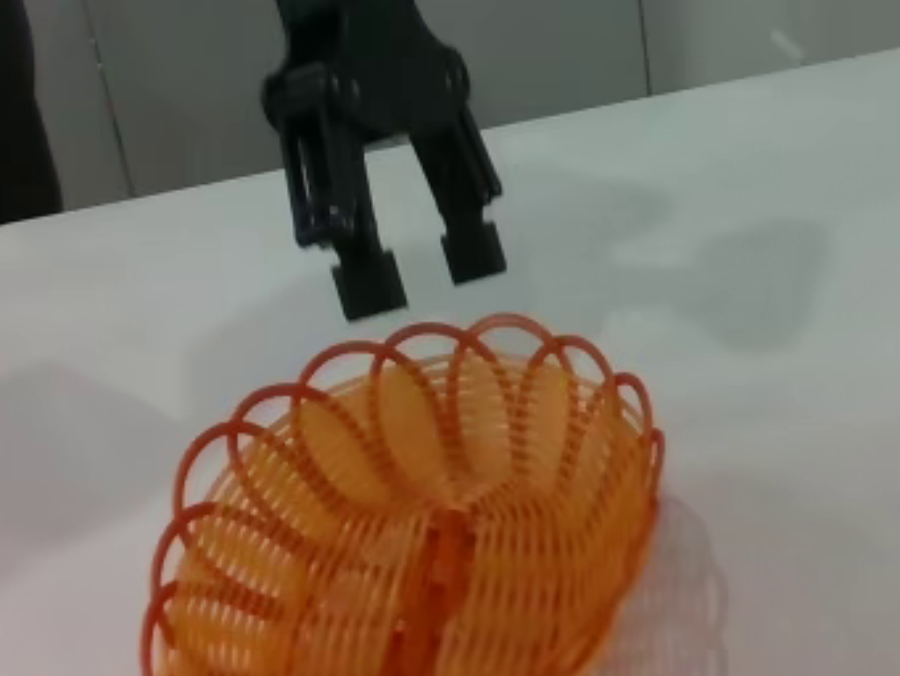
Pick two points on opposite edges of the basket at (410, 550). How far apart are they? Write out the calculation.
True size ≈ 13.6 cm
Edges: (170, 525), (653, 525)
Apparent size = 653 - 170 = 483 px
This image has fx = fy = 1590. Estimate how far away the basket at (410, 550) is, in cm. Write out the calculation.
Distance from the camera = focal length * true size / apparent size = 1590 * 13.6 / 483 = 44.8 cm
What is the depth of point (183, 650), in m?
0.43
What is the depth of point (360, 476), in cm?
48.3
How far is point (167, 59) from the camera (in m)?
2.07
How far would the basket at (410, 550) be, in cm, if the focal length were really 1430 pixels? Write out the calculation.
Distance from the camera = focal length * true size / apparent size = 1430 * 13.6 / 483 = 40.3 cm
